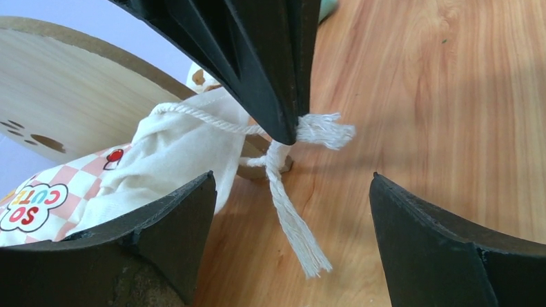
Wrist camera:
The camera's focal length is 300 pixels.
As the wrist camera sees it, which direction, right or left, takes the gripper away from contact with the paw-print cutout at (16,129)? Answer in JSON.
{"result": "right"}
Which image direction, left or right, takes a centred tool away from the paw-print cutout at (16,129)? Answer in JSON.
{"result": "right"}
